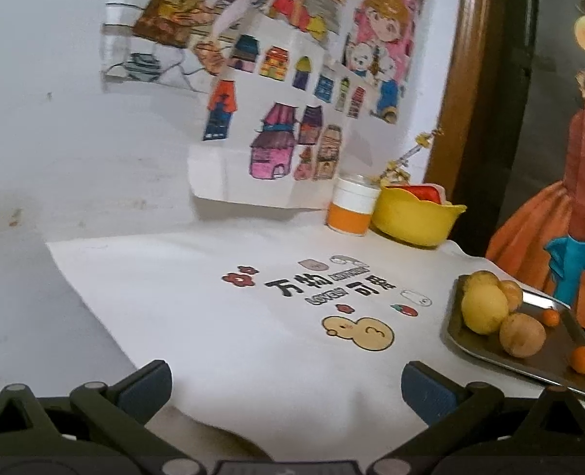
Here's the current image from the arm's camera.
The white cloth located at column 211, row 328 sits 249 millimetres from the camera.
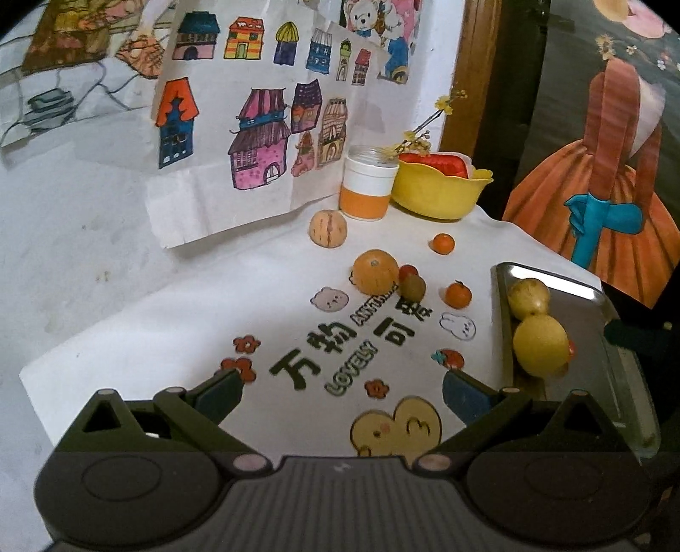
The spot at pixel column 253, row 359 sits 231 millimetres from the camera.
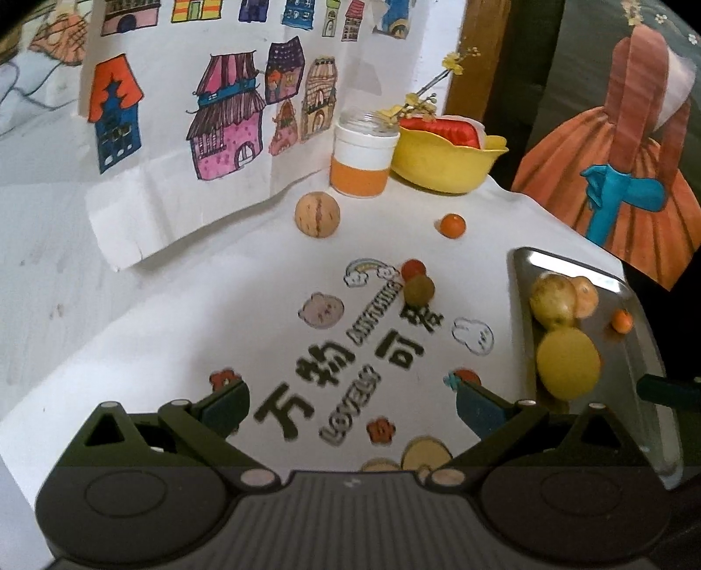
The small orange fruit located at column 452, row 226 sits 370 millimetres from the camera.
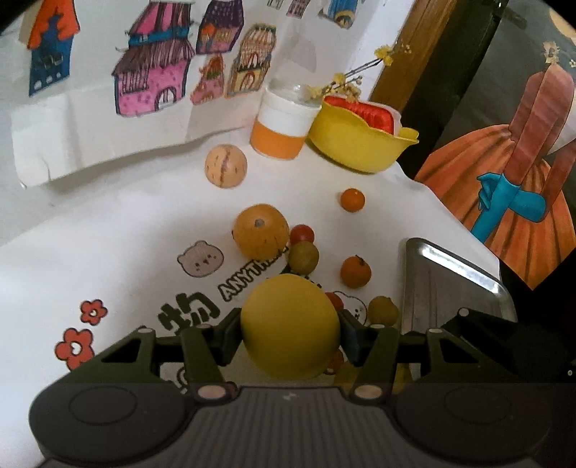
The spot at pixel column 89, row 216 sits 189 millimetres from the camera.
